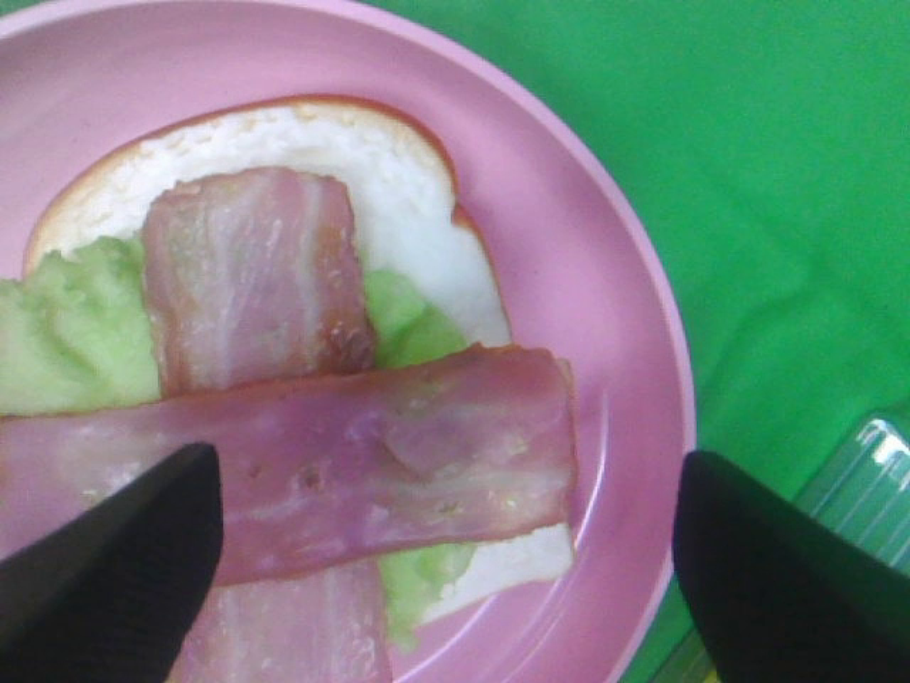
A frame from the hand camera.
If a hook dragged the plate at x=95, y=71 horizontally until it reached the nearer side edge of the picture, would it move left or right? Return JSON. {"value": "left"}
Which way should the green cloth at x=747, y=124 slide to get farther from the centre of the photo, left or right? Return JSON. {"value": "right"}
Suppose the robot wants the green cloth at x=747, y=124 dead centre in its view. Should it rotate the camera left or right? Return JSON. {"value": "right"}
